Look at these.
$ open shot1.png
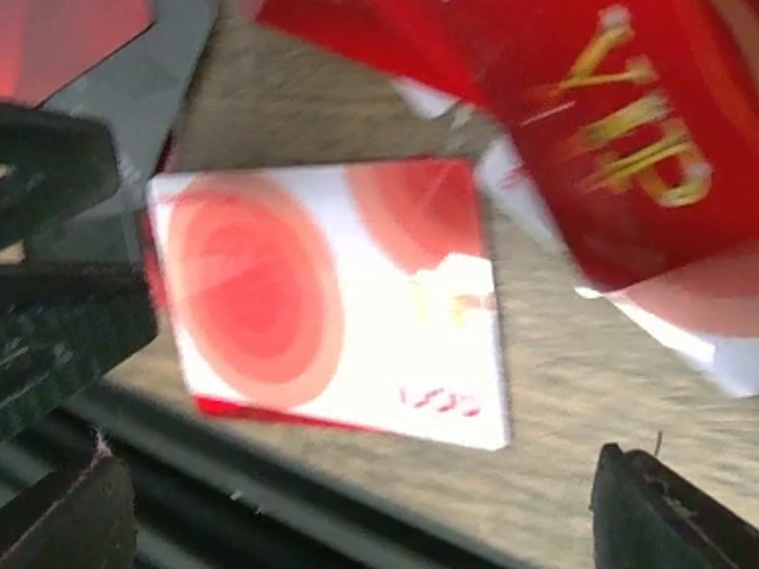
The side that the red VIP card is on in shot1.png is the right.
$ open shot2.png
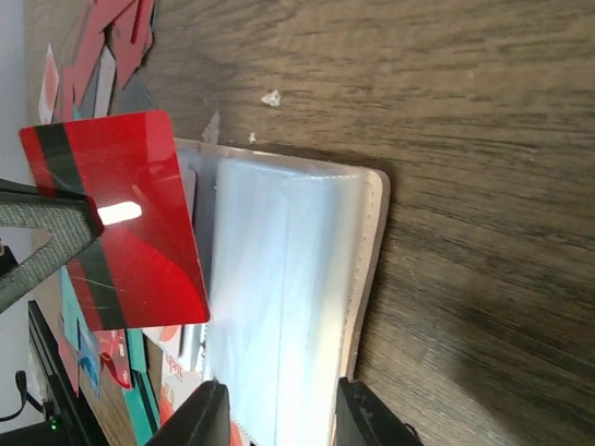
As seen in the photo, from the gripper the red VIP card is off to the left.
